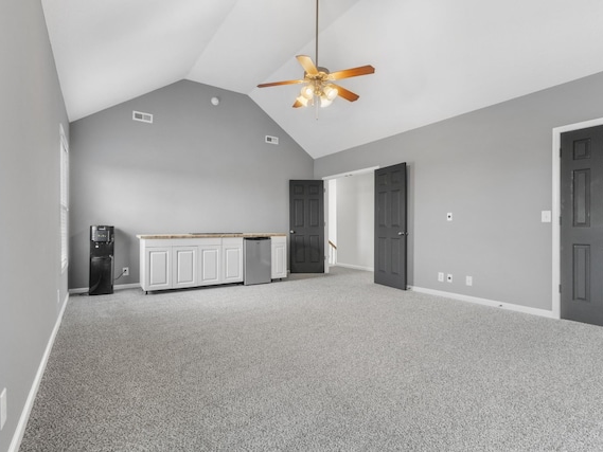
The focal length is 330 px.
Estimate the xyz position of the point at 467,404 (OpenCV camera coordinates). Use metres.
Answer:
(0.97, 1.04, 1.91)

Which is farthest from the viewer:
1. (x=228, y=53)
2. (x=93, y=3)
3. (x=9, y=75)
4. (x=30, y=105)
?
(x=228, y=53)

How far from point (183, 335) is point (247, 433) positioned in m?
1.76

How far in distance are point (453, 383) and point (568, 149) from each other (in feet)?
10.5

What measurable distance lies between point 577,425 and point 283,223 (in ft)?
19.4

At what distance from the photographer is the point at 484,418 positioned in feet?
5.81

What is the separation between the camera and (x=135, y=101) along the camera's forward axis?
5638 millimetres

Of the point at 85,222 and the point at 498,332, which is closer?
the point at 498,332

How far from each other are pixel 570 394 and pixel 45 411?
10.3 ft

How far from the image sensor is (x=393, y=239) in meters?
5.68

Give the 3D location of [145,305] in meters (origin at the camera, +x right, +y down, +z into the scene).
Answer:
(-2.10, 1.07, 4.43)

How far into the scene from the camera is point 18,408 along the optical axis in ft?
5.35

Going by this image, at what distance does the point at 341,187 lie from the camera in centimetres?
905

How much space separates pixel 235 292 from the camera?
5287 mm

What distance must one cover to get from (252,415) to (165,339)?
5.25 ft

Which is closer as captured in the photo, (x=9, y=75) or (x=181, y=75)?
(x=9, y=75)

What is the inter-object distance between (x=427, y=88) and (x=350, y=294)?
3.19 metres

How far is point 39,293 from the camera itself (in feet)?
7.85

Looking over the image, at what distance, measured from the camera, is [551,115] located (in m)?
3.86

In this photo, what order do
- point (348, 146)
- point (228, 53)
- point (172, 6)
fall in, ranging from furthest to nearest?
point (348, 146)
point (228, 53)
point (172, 6)

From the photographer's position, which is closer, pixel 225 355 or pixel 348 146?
pixel 225 355

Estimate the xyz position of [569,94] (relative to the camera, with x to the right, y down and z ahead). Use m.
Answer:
(3.03, -1.49, 3.71)

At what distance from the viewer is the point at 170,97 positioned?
5973 mm
